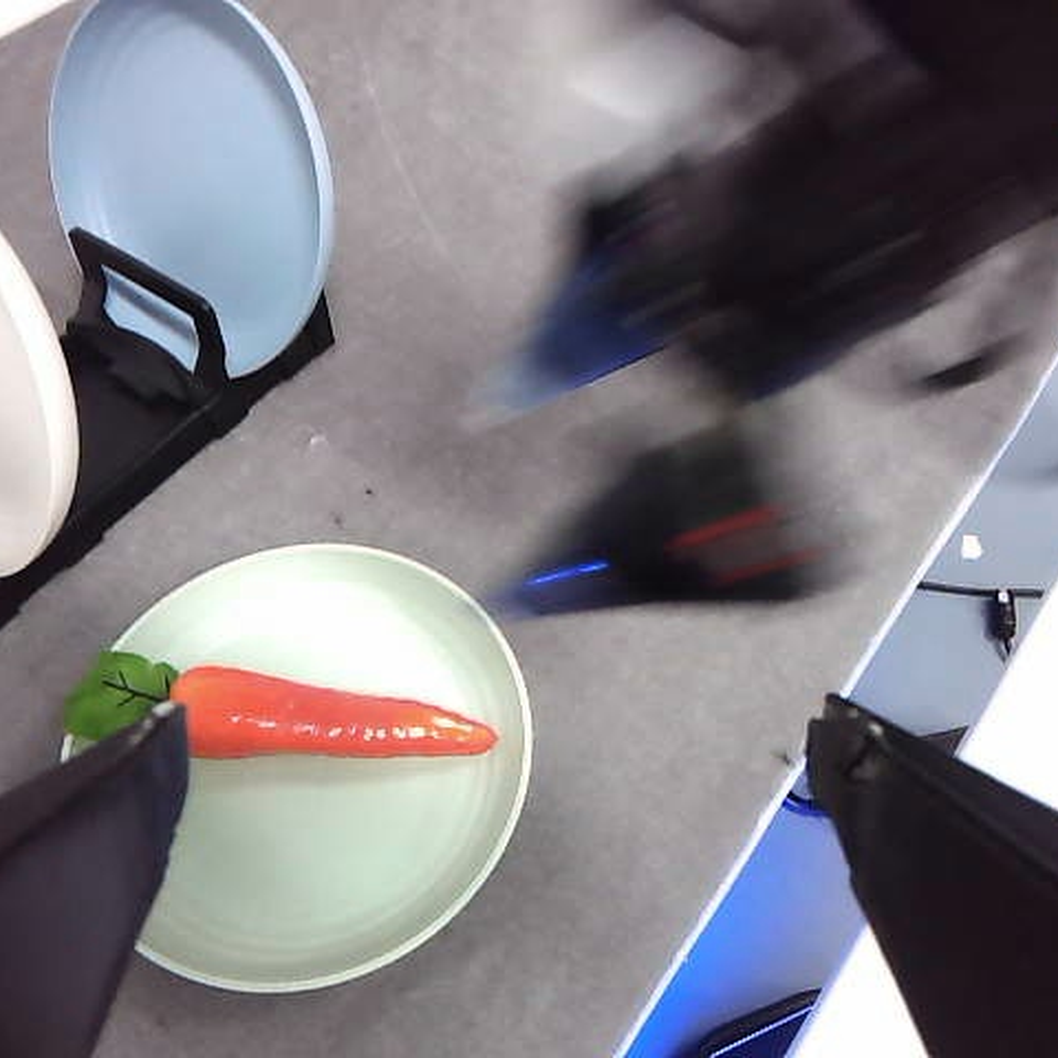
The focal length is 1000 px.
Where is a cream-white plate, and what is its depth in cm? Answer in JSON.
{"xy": [318, 869], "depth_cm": 41.9}
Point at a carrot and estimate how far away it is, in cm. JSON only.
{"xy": [245, 715], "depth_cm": 42.6}
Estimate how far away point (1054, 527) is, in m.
1.422
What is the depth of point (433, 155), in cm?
70.4
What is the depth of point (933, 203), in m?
0.238
